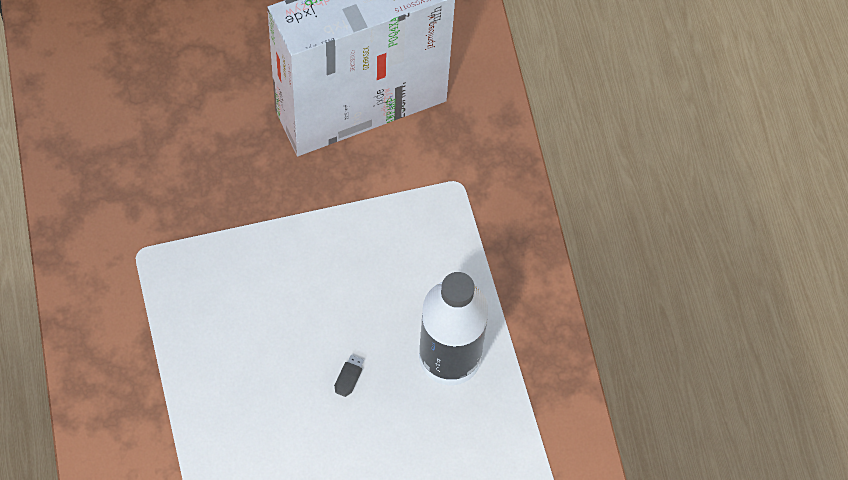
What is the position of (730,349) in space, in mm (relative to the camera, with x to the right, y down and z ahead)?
(444, 159, 2729)

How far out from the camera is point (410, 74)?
1902 mm

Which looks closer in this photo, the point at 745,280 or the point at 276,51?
the point at 276,51

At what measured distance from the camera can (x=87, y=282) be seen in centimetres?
187.9

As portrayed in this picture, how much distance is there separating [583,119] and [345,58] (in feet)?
3.672

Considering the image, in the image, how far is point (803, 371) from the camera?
2718mm

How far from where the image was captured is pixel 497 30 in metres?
2.026

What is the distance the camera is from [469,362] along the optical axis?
1.801 metres

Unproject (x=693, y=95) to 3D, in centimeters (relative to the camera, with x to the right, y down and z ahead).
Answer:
(41.7, -22.4, 291.7)

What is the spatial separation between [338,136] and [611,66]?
1.070 meters

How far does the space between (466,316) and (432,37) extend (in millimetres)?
301

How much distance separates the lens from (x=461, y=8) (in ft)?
6.684

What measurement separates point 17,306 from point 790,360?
3.676 feet

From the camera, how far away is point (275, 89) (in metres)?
1.924

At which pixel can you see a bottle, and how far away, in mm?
(453, 330), 1733 mm

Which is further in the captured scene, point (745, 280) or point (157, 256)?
point (745, 280)

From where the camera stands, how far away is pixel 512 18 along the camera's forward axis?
2969 mm
